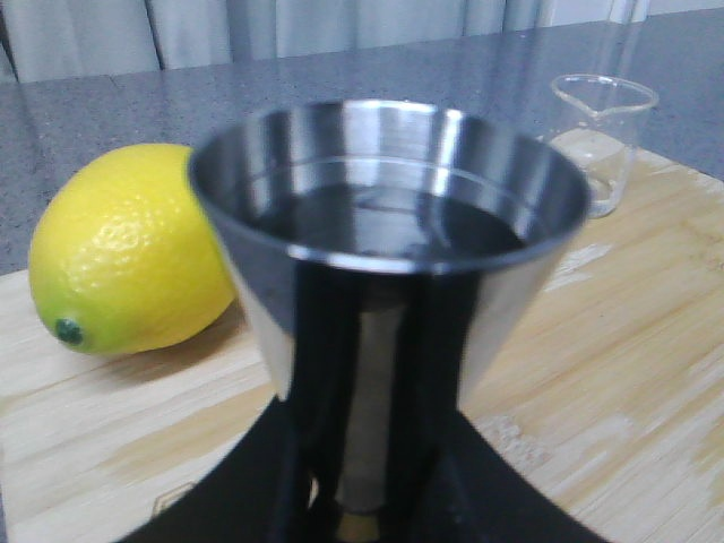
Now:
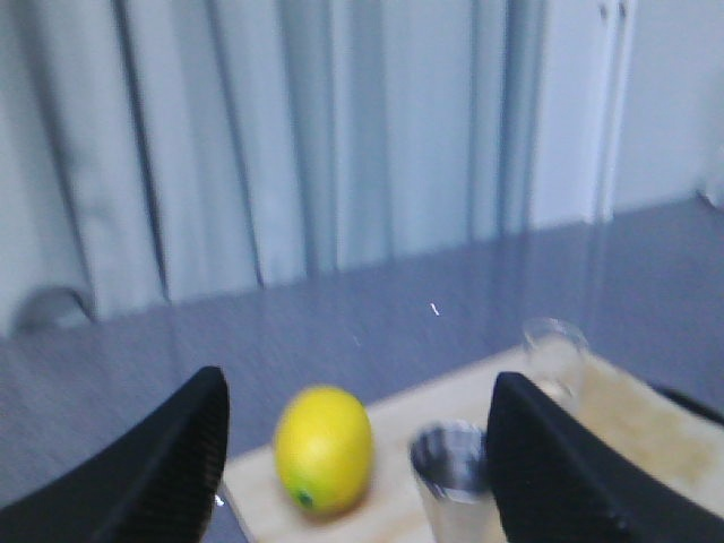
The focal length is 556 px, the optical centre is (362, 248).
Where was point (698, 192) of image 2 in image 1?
out of view
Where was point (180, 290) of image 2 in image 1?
[34, 67]
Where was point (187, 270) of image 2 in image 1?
[40, 34]
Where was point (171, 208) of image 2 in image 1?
out of view
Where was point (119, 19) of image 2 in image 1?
out of view
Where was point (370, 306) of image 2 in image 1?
[313, 95]
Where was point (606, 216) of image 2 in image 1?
[638, 14]
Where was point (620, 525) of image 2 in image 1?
on the gripper
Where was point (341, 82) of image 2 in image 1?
out of view
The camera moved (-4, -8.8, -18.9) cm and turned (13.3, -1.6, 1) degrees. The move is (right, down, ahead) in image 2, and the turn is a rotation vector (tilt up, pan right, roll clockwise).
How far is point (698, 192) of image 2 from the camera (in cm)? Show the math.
Match in image 1: out of view, so can't triangulate
Depth by eye ≈ 117.1 cm
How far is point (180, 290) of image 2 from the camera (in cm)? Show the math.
Match in image 1: (34, 67)
Lens distortion: small
Without the rotation = (34, 67) rotated by (-13.3, 1.6, -1) degrees = (67, 209)
Shift in x = 67 - 180 = -113 px
Pixels from centre = 67 - 362 = -295 px
Depth = (focal length · move right - pixels from centre · move ahead) / shift = (556 · (-4) - (-295) · (-18.9)) / (-113) = (-2224 - 5575.5) / (-113) = -7799.5 / (-113) = 69.0 cm
